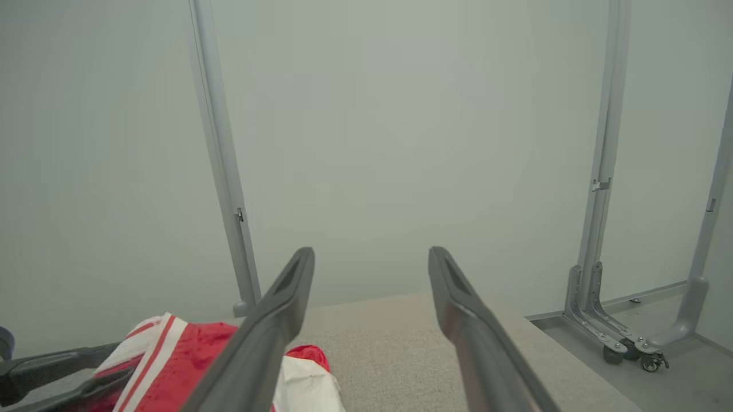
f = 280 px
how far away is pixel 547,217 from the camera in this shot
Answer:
80.1 cm
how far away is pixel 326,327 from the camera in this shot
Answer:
41.8 cm
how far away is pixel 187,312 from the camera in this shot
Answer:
74.5 cm
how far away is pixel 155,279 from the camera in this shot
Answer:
71.3 cm
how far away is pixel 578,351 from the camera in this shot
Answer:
82.0 cm
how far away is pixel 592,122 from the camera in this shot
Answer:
74.9 cm
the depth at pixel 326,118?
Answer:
67.0 cm
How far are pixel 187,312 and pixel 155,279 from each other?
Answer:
11.8 cm
